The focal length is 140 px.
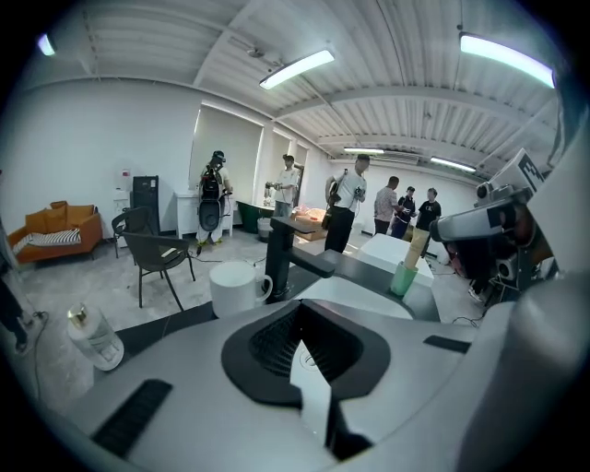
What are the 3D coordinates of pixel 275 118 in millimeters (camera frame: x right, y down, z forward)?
(-490, -2620, 2658)

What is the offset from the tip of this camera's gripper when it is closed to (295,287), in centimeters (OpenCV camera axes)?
(-1.1, 9.6, 24.9)

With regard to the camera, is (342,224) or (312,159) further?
(312,159)

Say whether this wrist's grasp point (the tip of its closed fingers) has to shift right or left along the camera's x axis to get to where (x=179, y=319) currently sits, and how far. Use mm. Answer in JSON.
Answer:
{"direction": "left", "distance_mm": 221}

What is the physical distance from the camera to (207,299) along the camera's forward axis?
107.1 centimetres

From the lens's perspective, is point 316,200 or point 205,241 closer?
point 205,241

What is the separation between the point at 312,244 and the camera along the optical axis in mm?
2877

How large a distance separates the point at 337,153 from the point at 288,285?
566.4 cm

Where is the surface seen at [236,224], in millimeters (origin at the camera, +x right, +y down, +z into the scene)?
(-1353, -170, 2985)

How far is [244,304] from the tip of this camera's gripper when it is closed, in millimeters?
158

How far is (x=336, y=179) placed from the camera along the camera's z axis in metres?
1.846

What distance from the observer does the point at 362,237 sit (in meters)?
4.180

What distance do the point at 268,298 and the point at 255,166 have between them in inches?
135.88

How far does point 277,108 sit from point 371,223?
14.546 feet

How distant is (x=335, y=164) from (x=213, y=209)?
15.793 feet

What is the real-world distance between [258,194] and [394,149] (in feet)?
13.421

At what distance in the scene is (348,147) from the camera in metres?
3.502

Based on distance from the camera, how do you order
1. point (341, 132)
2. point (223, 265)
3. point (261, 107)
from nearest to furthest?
point (223, 265) → point (261, 107) → point (341, 132)

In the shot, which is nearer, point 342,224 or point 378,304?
point 378,304

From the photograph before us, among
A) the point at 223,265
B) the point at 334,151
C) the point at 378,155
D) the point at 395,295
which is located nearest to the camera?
the point at 223,265

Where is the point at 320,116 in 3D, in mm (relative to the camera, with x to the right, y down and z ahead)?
(546, -2650, 2623)

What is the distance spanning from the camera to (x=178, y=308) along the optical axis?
0.863m

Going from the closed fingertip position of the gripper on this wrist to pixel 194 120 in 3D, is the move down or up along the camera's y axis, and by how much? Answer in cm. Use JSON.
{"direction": "up", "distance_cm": 202.4}

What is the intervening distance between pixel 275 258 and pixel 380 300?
1.151 feet

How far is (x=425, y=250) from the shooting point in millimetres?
2109

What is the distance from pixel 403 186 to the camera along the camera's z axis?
3.685 m

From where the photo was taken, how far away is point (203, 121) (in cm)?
188.0
